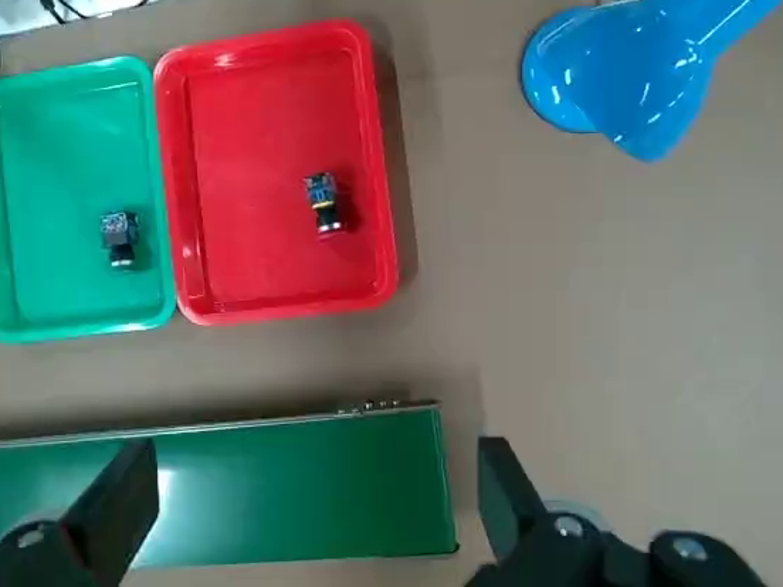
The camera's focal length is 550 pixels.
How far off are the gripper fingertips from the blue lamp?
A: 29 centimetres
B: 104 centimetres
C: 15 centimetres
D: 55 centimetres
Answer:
A
